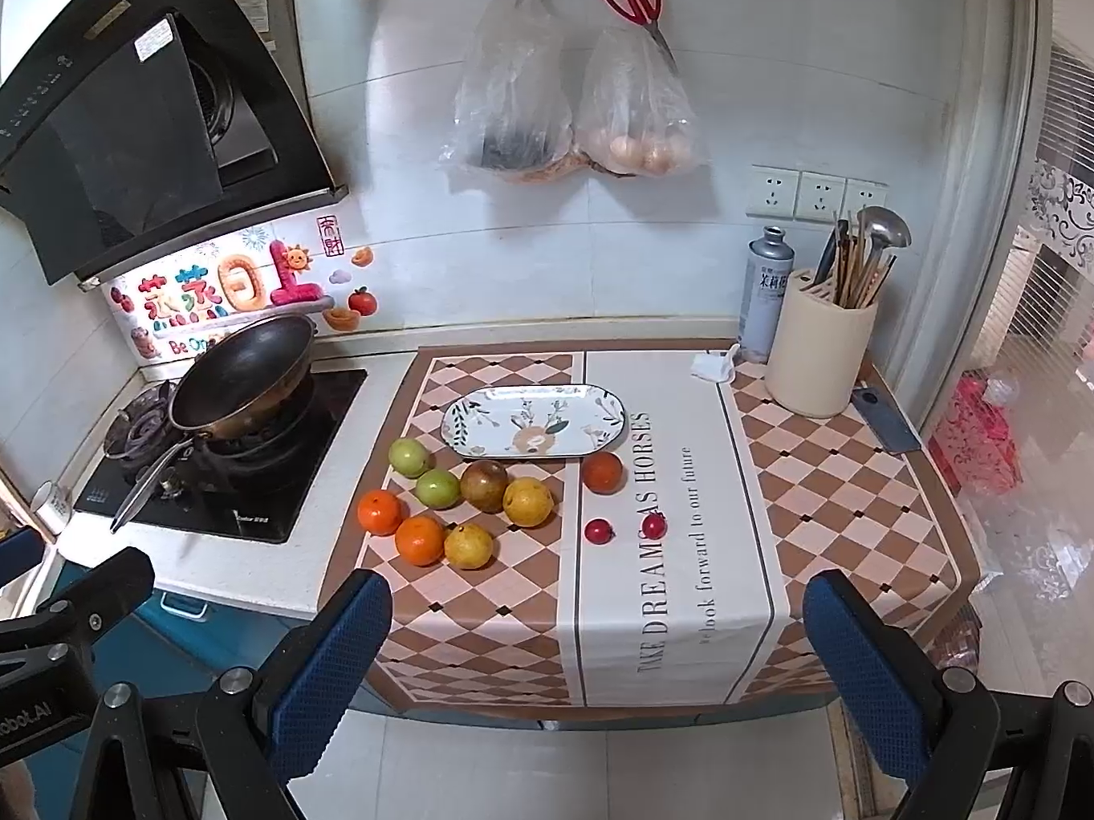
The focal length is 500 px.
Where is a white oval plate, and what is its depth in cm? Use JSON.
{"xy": [495, 420], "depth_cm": 75.5}
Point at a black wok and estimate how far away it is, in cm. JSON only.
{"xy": [250, 373], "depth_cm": 75.8}
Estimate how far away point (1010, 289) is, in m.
0.673
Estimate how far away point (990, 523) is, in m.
0.700
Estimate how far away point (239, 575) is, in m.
0.545
